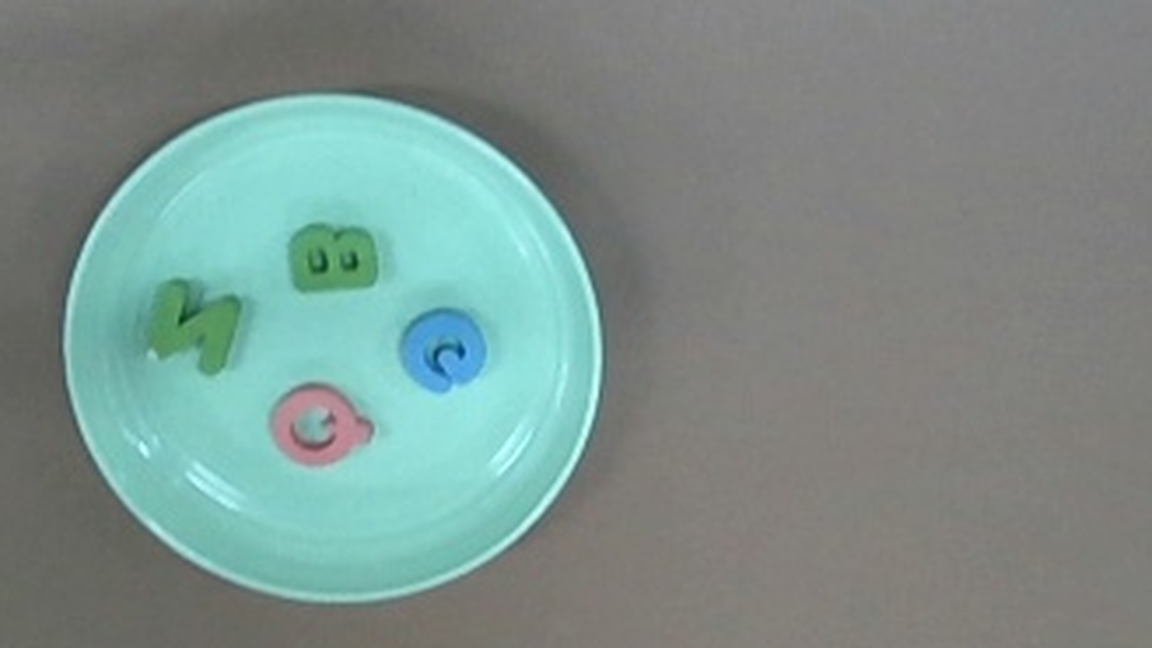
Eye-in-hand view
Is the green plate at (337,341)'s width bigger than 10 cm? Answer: yes
